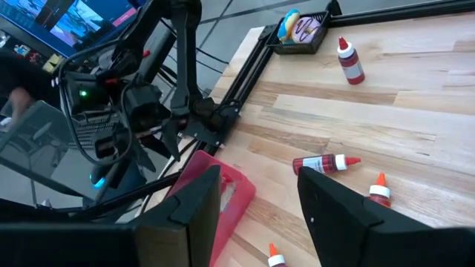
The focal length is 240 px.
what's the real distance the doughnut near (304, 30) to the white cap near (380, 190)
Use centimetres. A straight line from the doughnut near (304, 30) to the white cap near (380, 190) would be 44.6 cm long.
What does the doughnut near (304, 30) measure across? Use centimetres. The breadth of the doughnut near (304, 30) is about 5.4 cm.
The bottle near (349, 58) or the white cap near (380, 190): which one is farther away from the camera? From the camera's viewpoint, the farther of the bottle near (349, 58) and the white cap near (380, 190) is the bottle.
